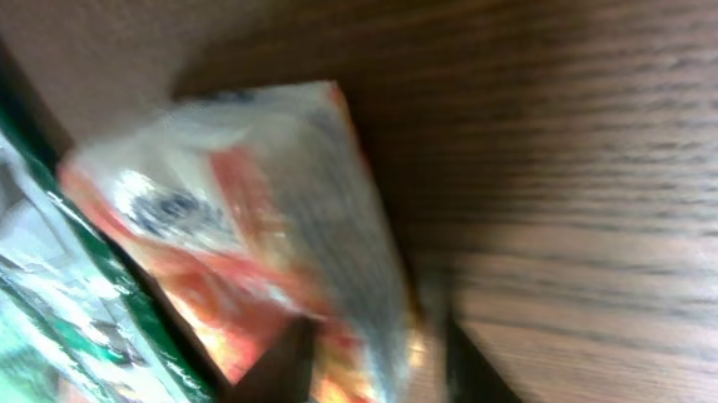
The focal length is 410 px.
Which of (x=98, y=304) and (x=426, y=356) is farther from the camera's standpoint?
(x=98, y=304)

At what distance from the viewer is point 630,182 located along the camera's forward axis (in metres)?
0.06

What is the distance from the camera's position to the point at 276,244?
6.9 centimetres

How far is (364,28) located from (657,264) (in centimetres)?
6.3

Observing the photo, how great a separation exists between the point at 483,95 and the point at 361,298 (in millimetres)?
42

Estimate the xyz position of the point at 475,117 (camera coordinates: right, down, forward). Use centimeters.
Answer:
(1.9, -1.4, 6.6)

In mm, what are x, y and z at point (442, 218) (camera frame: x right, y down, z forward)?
(17, 3, 79)

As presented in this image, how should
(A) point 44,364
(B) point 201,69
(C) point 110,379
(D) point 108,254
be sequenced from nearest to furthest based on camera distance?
1. (B) point 201,69
2. (D) point 108,254
3. (C) point 110,379
4. (A) point 44,364

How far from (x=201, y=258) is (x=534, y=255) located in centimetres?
6.4

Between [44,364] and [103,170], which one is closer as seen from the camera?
[103,170]

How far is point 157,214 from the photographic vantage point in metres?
0.07

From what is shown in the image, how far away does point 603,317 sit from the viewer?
3.04 inches

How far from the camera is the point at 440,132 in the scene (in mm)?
70

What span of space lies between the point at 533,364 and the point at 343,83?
0.246 ft

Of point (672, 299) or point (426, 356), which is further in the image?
point (426, 356)

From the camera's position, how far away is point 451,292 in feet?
0.29

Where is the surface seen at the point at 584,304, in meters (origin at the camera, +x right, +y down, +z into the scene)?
(0.044, 0.020, 0.077)

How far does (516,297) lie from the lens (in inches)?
3.28

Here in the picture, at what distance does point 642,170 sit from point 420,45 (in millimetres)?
39

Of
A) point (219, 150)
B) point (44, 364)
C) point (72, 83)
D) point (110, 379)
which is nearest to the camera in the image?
point (219, 150)

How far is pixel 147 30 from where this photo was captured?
8.4 cm

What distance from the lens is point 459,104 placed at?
0.215 ft
